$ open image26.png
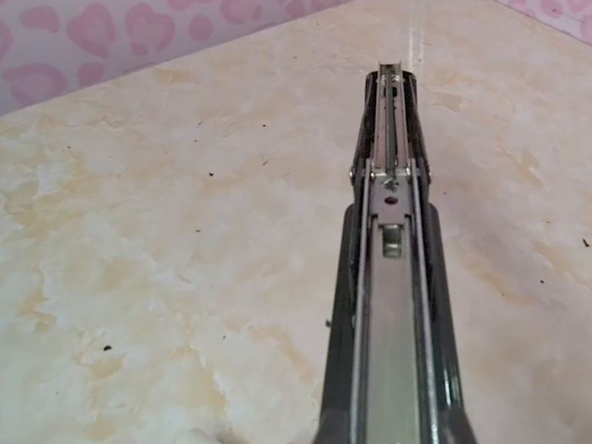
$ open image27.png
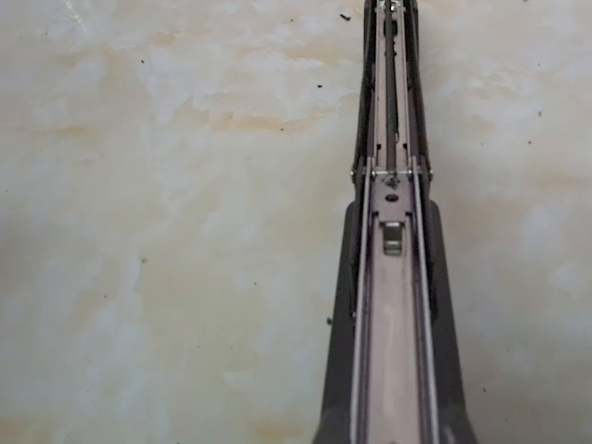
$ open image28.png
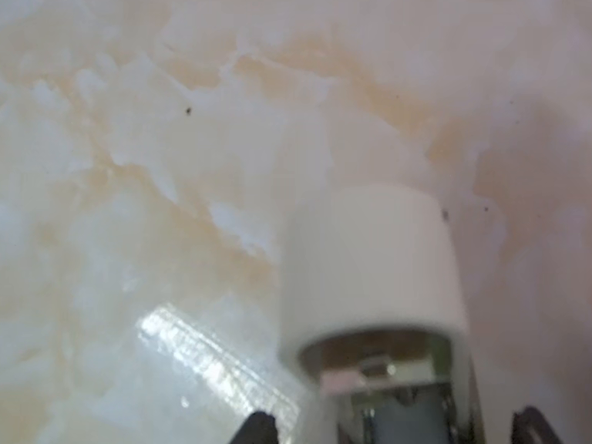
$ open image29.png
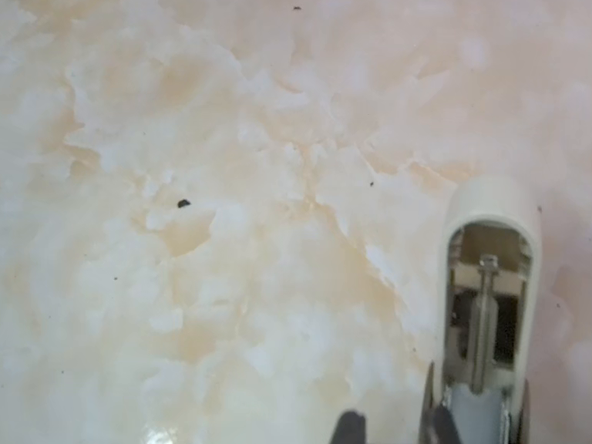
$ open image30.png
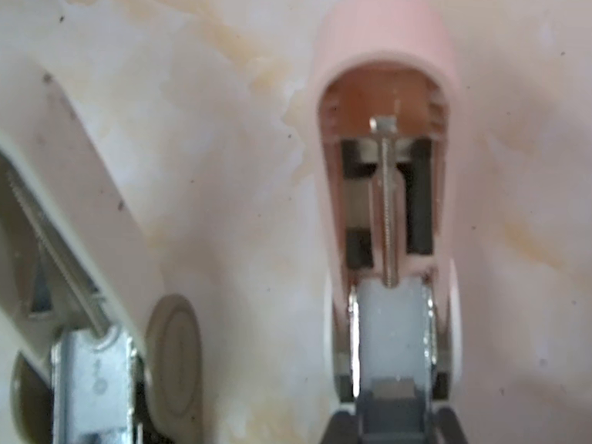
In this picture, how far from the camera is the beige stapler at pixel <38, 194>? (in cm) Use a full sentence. The beige stapler at pixel <38, 194> sits 8.2 centimetres from the camera.
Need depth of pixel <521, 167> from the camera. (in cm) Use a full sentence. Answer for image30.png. The depth of pixel <521, 167> is 12.7 centimetres.
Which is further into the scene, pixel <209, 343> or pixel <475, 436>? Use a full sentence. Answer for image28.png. Comparing how far pixel <209, 343> and pixel <475, 436> are from the camera, the farther is pixel <209, 343>.
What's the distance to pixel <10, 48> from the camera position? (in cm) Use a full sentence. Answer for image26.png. Pixel <10, 48> sits 63.7 centimetres from the camera.
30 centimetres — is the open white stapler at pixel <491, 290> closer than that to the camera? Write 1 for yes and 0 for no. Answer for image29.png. 1
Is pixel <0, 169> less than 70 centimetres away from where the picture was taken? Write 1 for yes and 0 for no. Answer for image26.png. 1
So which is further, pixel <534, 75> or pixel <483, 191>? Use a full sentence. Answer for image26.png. Of pixel <534, 75> and pixel <483, 191>, the more remote from the camera is pixel <534, 75>.
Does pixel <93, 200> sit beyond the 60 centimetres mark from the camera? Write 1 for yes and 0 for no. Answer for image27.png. 0
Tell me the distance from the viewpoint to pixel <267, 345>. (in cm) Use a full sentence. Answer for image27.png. Seen from the camera, pixel <267, 345> lies at a depth of 20.2 centimetres.
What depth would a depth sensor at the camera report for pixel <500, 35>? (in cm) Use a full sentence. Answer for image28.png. Looking through the camera, pixel <500, 35> is about 11.4 centimetres away.
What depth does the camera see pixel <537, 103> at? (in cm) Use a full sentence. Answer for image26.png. Measured from the camera, pixel <537, 103> is 50.0 centimetres away.
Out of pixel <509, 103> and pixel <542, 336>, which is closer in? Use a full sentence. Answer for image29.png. Comparing pixel <509, 103> with pixel <542, 336>, the nearer to the camera is pixel <542, 336>.
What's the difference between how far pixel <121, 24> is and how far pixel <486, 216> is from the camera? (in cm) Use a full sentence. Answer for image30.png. Pixel <121, 24> sits deeper in the scene than pixel <486, 216>, by 2.8 centimetres.
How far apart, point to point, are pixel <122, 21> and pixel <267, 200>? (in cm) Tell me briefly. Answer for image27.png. Straight-line distance, pixel <122, 21> to pixel <267, 200>: 17.3 centimetres.
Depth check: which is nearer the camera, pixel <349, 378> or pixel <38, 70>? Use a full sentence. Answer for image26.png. Of pixel <349, 378> and pixel <38, 70>, the one in front from the camera's view is pixel <349, 378>.
